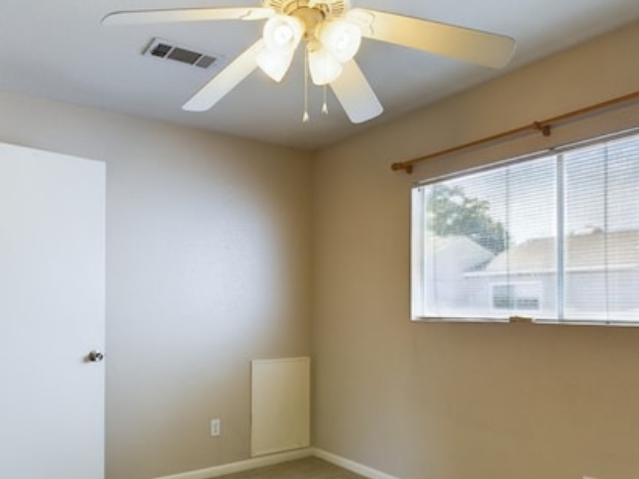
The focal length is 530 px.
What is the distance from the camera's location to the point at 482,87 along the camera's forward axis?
309 cm

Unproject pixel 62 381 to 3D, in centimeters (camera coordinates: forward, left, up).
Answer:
(279, 142, -79)

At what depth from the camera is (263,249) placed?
4034mm

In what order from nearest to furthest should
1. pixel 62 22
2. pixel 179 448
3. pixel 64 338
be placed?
1. pixel 62 22
2. pixel 64 338
3. pixel 179 448

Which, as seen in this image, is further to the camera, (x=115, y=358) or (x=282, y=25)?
(x=115, y=358)

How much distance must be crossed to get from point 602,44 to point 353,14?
1.60m

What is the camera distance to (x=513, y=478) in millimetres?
2789

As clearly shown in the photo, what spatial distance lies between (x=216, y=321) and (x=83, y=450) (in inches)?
48.5

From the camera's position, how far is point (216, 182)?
151 inches

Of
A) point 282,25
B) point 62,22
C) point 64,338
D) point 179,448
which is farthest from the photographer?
point 179,448

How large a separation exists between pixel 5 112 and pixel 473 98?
107 inches

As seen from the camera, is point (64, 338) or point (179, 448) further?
point (179, 448)

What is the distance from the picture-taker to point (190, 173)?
3691 mm

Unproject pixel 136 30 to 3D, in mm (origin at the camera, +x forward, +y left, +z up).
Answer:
(2368, 830, 936)

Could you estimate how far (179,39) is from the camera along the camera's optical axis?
2480 millimetres

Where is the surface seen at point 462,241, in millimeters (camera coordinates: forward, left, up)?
(3227, -842, -21)

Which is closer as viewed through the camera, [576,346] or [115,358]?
[576,346]

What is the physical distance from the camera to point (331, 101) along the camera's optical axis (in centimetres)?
333

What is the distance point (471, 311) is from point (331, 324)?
125cm

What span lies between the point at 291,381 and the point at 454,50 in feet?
9.90

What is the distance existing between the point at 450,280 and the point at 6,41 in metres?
2.70

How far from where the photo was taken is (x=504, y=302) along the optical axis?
2974 millimetres

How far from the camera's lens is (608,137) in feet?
8.31
